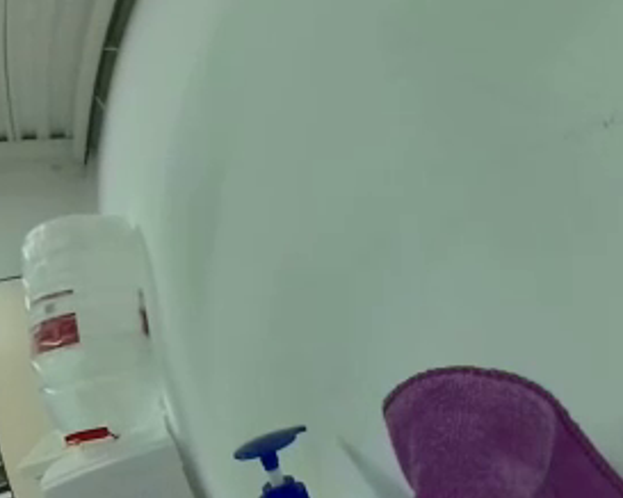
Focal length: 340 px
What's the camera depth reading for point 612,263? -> Estimated at 8.1 centimetres.
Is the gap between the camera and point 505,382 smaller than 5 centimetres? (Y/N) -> N.
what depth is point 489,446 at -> It's 7.2 centimetres away.
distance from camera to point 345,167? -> Somewhere near 19.9 centimetres.
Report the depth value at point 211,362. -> It's roughly 42.7 centimetres from the lens.
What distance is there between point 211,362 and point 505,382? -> It comes to 40.1 centimetres.
